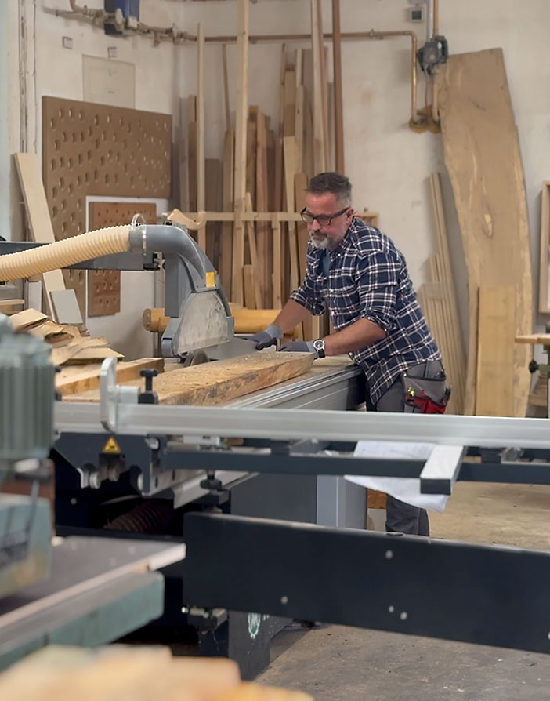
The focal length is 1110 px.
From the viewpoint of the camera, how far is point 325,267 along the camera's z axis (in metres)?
4.18

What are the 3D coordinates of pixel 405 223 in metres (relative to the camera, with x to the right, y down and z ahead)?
(0.83, -0.81, 7.05)

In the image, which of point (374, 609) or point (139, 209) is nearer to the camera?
point (374, 609)

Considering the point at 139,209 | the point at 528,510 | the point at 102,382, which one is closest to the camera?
the point at 102,382

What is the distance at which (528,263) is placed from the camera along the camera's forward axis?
6.68 metres

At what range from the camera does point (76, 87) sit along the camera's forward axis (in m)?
6.01

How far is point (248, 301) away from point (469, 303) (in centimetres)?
135

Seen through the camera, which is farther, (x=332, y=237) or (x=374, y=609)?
(x=332, y=237)

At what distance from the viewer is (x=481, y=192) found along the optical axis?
6.71 metres

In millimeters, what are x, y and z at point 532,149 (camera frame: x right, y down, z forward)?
(1565, -1222, 6777)

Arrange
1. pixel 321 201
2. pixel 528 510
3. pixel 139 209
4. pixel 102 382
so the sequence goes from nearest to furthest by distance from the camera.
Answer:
1. pixel 102 382
2. pixel 321 201
3. pixel 528 510
4. pixel 139 209

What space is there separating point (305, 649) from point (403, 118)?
13.5 ft

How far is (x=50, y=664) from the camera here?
3.51 feet

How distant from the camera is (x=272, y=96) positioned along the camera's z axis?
23.5ft

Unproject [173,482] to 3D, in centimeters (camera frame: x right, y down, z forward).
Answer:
(-24, 31, 258)

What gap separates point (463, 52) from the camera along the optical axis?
22.6ft

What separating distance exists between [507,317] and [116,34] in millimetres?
2805

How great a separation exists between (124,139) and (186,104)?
0.87 metres

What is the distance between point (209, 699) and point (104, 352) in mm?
1992

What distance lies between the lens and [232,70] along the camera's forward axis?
7.20 meters

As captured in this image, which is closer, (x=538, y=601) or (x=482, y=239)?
(x=538, y=601)

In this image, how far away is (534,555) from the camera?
96.6 inches

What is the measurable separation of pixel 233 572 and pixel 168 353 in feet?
2.41
